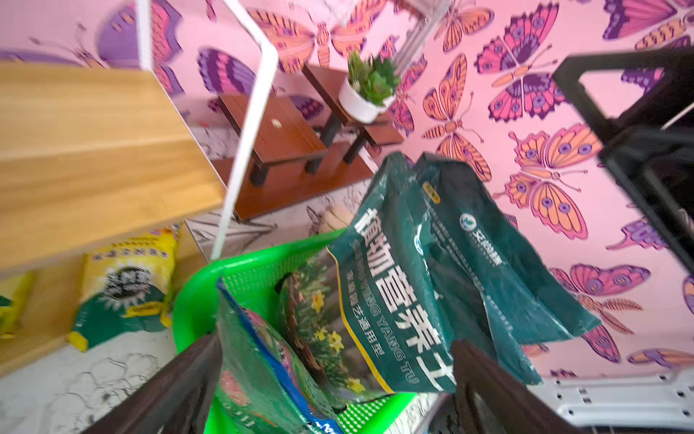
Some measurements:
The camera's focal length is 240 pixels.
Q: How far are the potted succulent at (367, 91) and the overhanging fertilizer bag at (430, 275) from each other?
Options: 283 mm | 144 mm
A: 283 mm
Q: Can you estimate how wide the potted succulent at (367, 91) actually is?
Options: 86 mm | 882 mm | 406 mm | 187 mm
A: 86 mm
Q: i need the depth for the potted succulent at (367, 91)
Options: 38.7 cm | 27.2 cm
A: 38.7 cm
